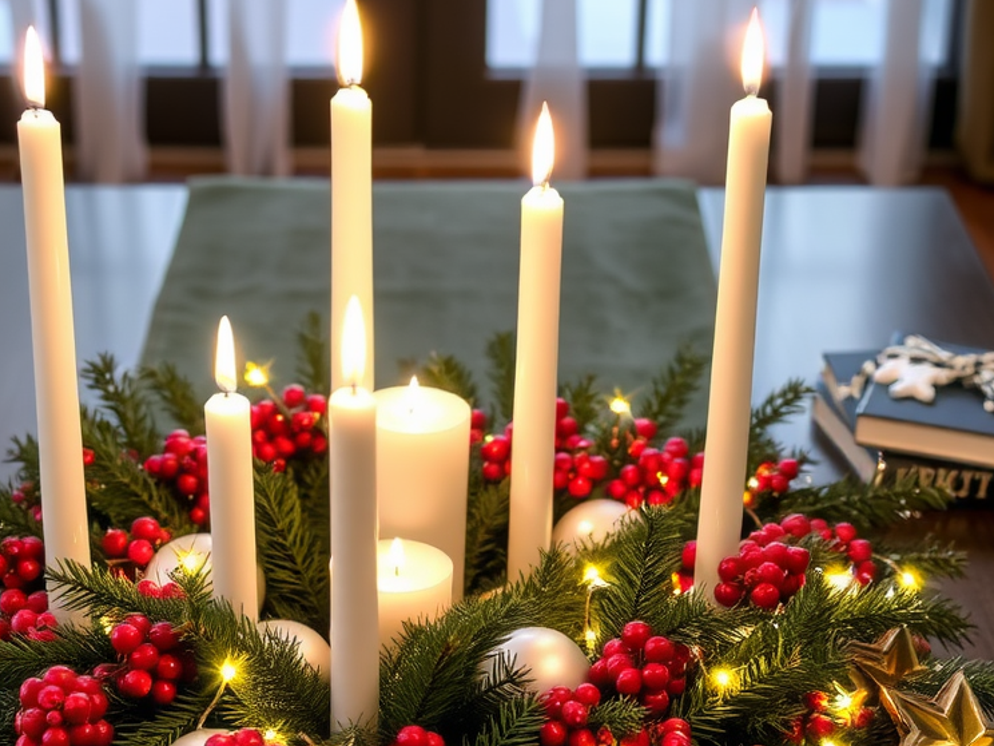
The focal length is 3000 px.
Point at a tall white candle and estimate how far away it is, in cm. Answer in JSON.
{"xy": [735, 322], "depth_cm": 129.3}
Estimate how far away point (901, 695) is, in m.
1.366
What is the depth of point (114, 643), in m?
1.288
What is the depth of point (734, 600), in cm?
135.8
